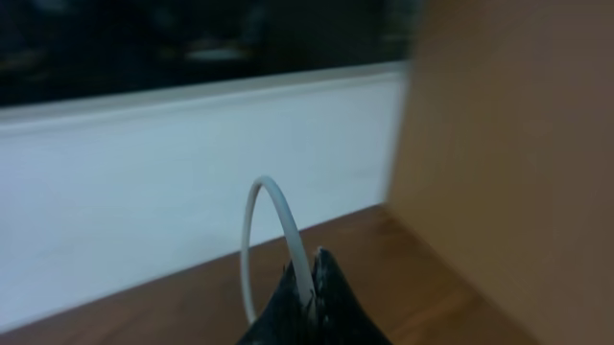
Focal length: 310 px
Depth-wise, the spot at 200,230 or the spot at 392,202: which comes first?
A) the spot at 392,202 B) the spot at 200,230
B) the spot at 200,230

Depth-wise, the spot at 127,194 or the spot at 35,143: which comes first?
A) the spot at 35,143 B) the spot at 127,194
A) the spot at 35,143

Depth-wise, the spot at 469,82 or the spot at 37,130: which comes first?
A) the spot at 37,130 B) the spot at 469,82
A) the spot at 37,130

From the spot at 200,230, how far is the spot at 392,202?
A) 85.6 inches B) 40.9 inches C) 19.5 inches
C) 19.5 inches

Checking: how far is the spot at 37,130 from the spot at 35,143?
0.8 inches

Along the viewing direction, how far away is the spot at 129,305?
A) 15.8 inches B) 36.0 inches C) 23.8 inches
C) 23.8 inches

